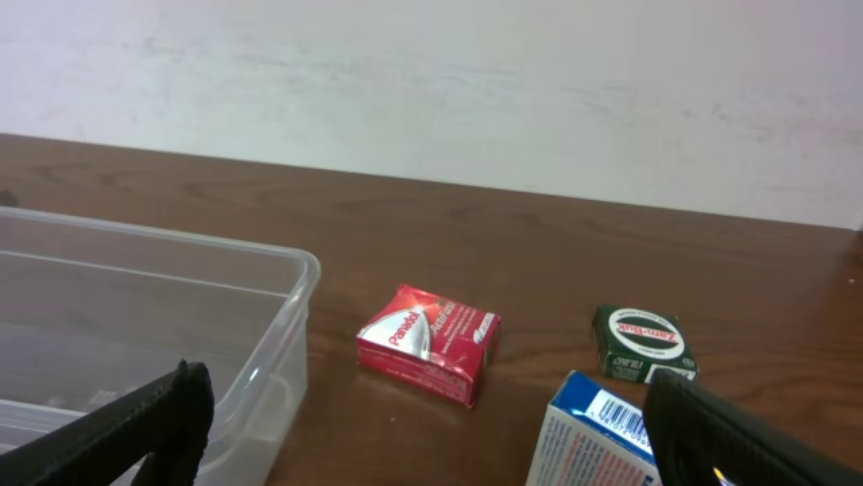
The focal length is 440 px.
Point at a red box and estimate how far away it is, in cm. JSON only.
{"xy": [426, 339], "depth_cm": 30.0}
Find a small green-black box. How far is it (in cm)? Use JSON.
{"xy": [642, 344], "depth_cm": 32.1}
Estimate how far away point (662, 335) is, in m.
0.33
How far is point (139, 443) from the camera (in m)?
0.07
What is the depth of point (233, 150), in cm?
60.6
